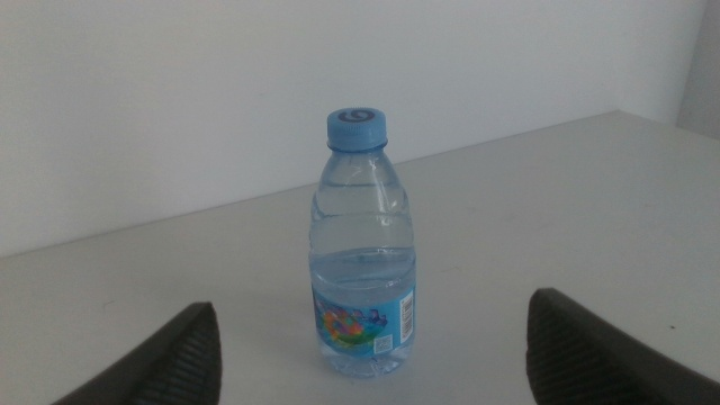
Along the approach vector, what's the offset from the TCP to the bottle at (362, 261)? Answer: 0.163 m
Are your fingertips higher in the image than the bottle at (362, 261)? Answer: no
